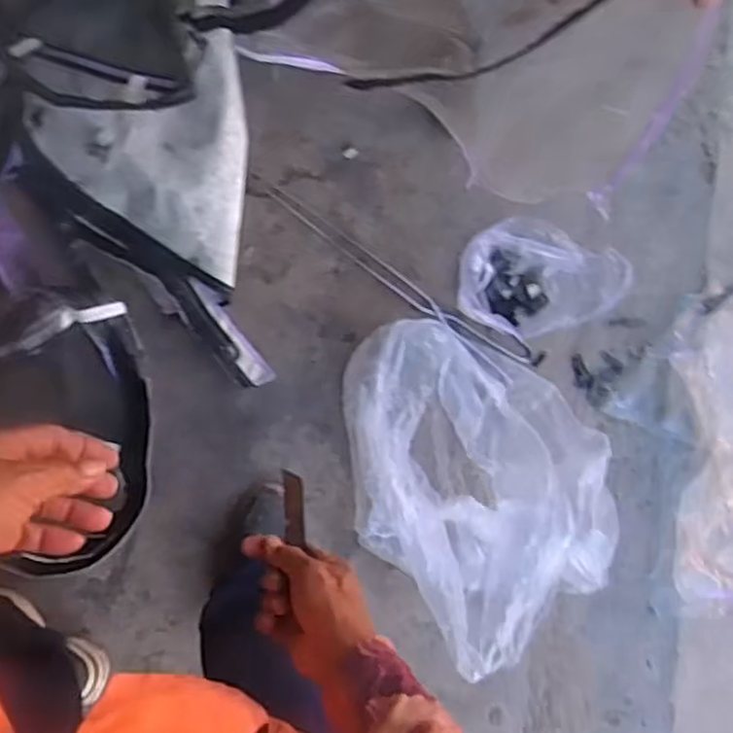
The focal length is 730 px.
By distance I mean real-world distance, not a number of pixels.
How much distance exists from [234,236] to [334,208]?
0.197 m

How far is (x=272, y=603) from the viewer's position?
0.559 metres

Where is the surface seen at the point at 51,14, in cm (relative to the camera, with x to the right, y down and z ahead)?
(-50.2, -56.1, 115.6)

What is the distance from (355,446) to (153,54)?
2.434 feet

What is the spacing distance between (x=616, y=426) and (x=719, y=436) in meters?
0.175

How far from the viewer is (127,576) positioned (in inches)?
48.95

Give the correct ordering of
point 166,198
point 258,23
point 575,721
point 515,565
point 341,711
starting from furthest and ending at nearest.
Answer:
point 575,721 > point 166,198 > point 515,565 > point 258,23 > point 341,711

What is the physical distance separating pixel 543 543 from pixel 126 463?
2.209 ft

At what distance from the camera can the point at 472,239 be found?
4.075 feet

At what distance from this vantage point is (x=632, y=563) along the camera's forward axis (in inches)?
50.60

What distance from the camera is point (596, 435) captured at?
123.0 cm

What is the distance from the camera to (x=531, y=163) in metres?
0.918

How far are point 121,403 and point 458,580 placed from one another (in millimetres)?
607

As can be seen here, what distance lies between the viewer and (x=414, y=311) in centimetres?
130.4

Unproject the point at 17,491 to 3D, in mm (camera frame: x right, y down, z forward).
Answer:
(-183, 66, 381)

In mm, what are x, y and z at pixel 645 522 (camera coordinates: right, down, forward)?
(500, 280, 1304)

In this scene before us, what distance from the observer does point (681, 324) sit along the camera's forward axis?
52.69 inches

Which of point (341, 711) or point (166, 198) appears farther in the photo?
point (166, 198)

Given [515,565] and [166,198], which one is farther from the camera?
[166,198]

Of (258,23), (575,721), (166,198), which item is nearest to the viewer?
(258,23)

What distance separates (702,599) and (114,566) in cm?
103.3

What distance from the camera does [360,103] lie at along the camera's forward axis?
4.162 feet
